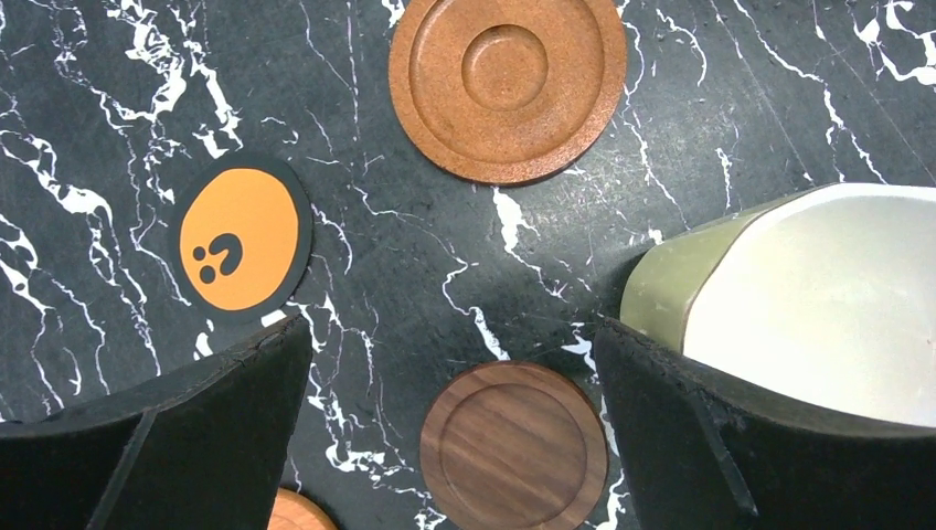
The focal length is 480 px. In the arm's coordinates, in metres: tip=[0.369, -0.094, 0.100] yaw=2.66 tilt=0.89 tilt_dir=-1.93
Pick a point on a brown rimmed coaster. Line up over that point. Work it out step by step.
Brown rimmed coaster: at (511, 444)
Spot straight below the gripper: (478, 306)
Error right in the picture ≈ 0.017 m
Error up in the picture ≈ -0.065 m
Picture right, in the arm's axes = (cos(yaw), sin(yaw)) = (cos(2.66), sin(2.66)) = (-0.886, 0.463)
Picture up, in the arm's axes = (-sin(yaw), cos(yaw)) = (-0.463, -0.886)
Move = error right × picture right + error up × picture up = 0.017 × (-0.886, 0.463) + (-0.065) × (-0.463, -0.886) = (0.015, 0.065) m
Goal = tip + move = (0.369, -0.094) + (0.015, 0.065) = (0.384, -0.029) m
Distance to move = √(0.015² + 0.065²) = 0.067 m
Lined up before moving (within 0.02 m)? 0.067 ≥ 0.02, so no
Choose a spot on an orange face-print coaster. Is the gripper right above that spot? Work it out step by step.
Orange face-print coaster: at (242, 226)
Spot straight below the gripper: (478, 306)
Error right in the picture ≈ -0.124 m
Error up in the picture ≈ 0.040 m
Picture right, in the arm's axes = (cos(yaw), sin(yaw)) = (cos(2.66), sin(2.66)) = (-0.886, 0.463)
Picture up, in the arm's axes = (-sin(yaw), cos(yaw)) = (-0.463, -0.886)
Move = error right × picture right + error up × picture up = -0.124 × (-0.886, 0.463) + 0.040 × (-0.463, -0.886) = (0.091, -0.093) m
Goal = tip + move = (0.369, -0.094) + (0.091, -0.093) = (0.460, -0.187) m
Distance to move = √(0.091² + (-0.093)²) = 0.130 m
Lined up (within 0.02 m)? 0.130 ≥ 0.02, so no
